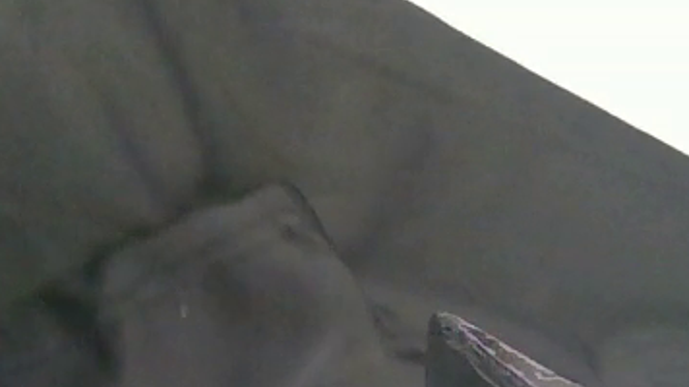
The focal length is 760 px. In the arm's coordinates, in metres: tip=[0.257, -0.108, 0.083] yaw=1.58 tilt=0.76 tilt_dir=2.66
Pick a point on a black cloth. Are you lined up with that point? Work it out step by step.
Black cloth: pixel (200, 252)
Where the gripper would land if lowered straight down: (110, 243)
Error right in the image ≈ 0.027 m
Error up in the image ≈ -0.005 m
Image right, in the arm's axes = (cos(yaw), sin(yaw)) = (cos(1.58), sin(1.58)) = (-0.009, 1.000)
Image up, in the arm's axes = (-sin(yaw), cos(yaw)) = (-1.000, -0.009)
Move = error right × image right + error up × image up = 0.027 × (-0.009, 1.000) + (-0.005) × (-1.000, -0.009) = (0.005, 0.027) m
New position = tip + move = (0.257, -0.108) + (0.005, 0.027) = (0.262, -0.081) m
Length of the move = √(0.005² + 0.027²) = 0.027 m
Lined up (within 0.02 m)? 0.027 ≥ 0.02, so no
